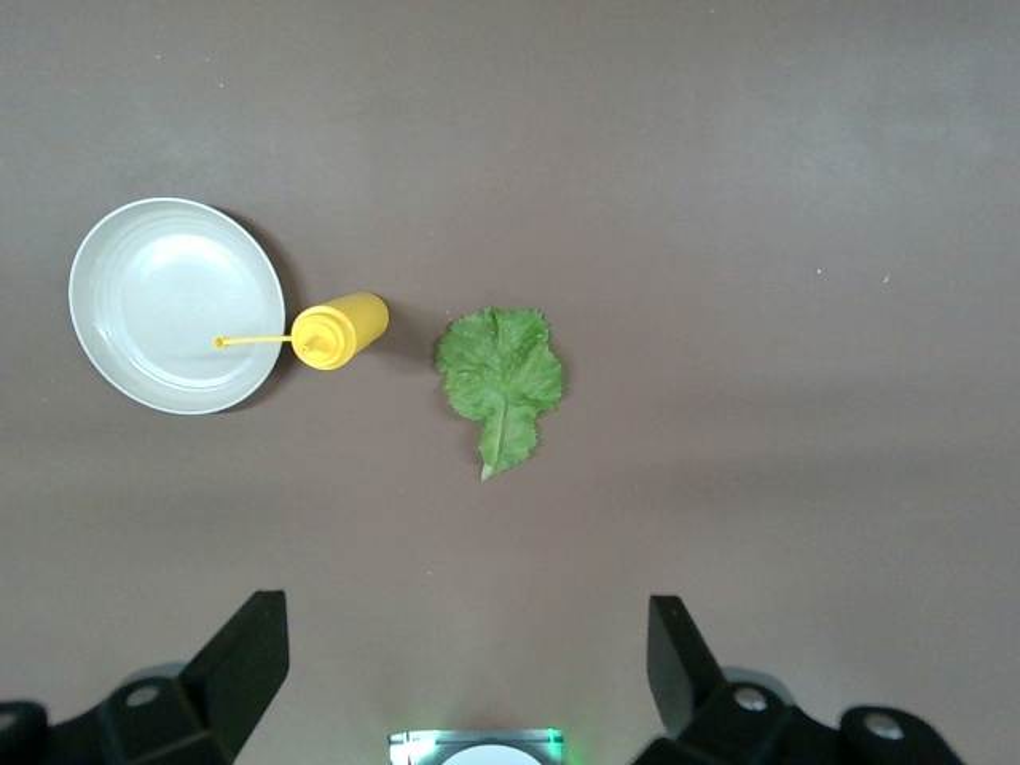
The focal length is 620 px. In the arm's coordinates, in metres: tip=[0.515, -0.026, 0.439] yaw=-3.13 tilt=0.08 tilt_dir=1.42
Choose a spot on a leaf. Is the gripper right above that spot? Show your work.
Leaf: pixel (498, 365)
Where the gripper would land: (503, 363)
Error right in the image ≈ -0.005 m
Error up in the image ≈ -0.002 m
Image right, in the arm's axes = (cos(yaw), sin(yaw)) = (cos(-3.13), sin(-3.13)) = (-1.000, -0.012)
Image up, in the arm's axes = (-sin(yaw), cos(yaw)) = (0.012, -1.000)
Move = error right × image right + error up × image up = -0.005 × (-1.000, -0.012) + (-0.002) × (0.012, -1.000) = (0.005, 0.002) m
Goal = tip + move = (0.515, -0.026) + (0.005, 0.002) = (0.520, -0.024) m
Length of the move = √(0.005² + 0.002²) = 0.005 m
Lined up (within 0.02 m)? 0.005 < 0.02, so yes
